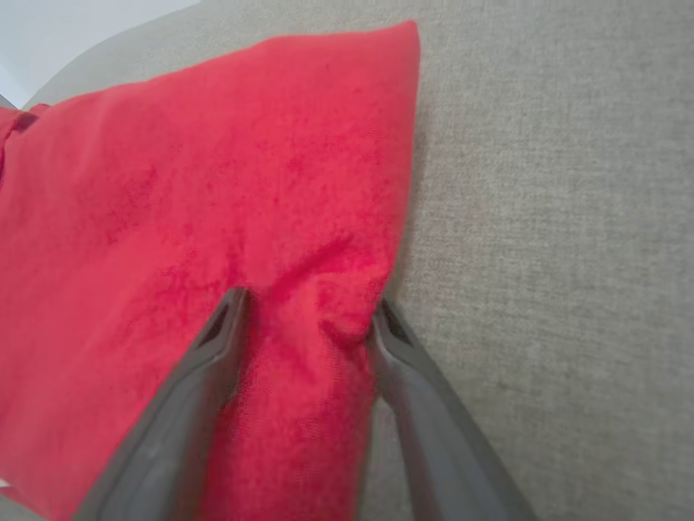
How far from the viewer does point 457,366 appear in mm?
85

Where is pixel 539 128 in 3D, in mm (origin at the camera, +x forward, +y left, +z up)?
(102, -53, 37)

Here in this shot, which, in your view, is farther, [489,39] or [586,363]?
[489,39]

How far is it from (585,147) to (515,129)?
0.018 metres

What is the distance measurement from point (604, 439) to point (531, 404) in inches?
0.54

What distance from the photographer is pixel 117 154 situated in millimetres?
136

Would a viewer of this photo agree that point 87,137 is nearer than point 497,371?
No

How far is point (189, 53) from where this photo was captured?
7.43 inches

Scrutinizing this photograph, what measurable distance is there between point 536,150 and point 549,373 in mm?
58

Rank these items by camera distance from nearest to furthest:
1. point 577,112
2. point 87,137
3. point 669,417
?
1. point 669,417
2. point 577,112
3. point 87,137

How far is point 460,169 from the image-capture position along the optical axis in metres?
0.104

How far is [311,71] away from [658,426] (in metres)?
0.125

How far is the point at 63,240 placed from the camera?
0.458 feet

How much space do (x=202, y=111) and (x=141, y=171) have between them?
3.4cm

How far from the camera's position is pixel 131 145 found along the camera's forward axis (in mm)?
135

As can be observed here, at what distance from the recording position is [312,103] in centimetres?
11.4

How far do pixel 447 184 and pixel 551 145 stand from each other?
28mm

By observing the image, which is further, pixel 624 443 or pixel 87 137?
pixel 87 137

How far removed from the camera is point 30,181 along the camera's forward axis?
0.487ft

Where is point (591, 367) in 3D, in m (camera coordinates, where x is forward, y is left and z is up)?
(0.078, -0.051, -0.022)

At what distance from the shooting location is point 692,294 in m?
0.078

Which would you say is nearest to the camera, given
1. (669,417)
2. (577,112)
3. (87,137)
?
(669,417)

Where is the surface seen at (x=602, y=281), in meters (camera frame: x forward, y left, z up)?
(0.083, -0.057, -0.005)
